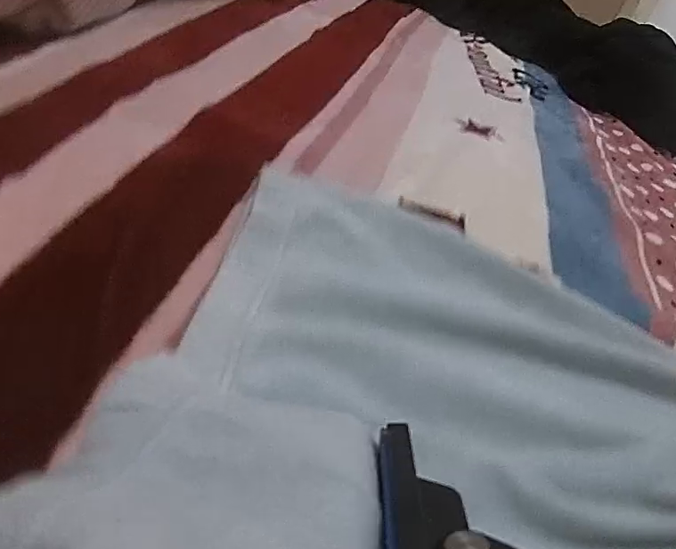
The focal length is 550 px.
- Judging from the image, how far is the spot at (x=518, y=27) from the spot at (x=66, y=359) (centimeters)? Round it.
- 91cm
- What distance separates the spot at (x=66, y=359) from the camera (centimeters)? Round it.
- 21cm
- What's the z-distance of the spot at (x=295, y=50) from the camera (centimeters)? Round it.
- 57cm
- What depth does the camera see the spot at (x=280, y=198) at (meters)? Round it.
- 0.33m
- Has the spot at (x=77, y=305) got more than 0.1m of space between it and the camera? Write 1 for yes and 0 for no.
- 1
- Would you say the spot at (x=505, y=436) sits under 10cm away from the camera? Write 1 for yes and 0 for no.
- 0
